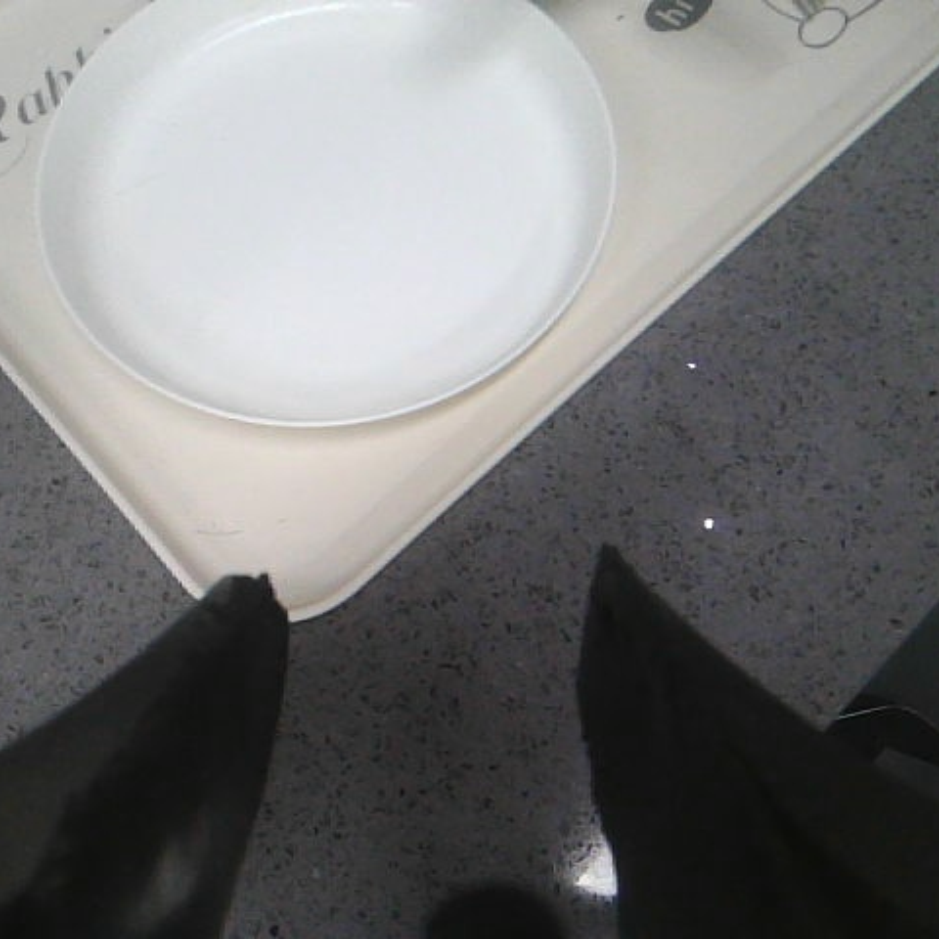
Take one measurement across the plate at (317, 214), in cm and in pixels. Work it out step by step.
True size ≈ 18.0 cm
Edges: (38, 213), (609, 213)
Size in the image = 609 − 38 = 571 px
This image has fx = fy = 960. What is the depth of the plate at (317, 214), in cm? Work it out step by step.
Depth = focal length × true size / size in the image = 960 × 18.0 / 571 = 30.3 cm
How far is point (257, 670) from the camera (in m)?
0.111
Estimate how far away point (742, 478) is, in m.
0.283
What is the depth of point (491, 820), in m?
0.249
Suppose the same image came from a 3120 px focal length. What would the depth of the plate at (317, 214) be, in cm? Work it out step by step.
Depth = focal length × true size / size in the image = 3120 × 18.0 / 571 = 98.4 cm
